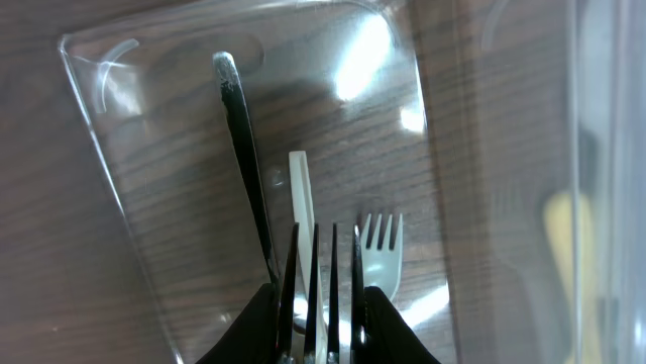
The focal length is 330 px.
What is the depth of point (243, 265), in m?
0.179
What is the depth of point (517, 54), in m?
0.159
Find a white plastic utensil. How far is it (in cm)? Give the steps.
Position in the image: (382, 259)
Edges: (362, 257), (401, 257)
Size in the image = 401 - 362 = 39 px
Physical size ≈ 2.2 cm
Depth = focal length · physical size / size in the image = 330 · 2.2 / 39 = 18.6 cm
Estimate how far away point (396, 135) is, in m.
0.167
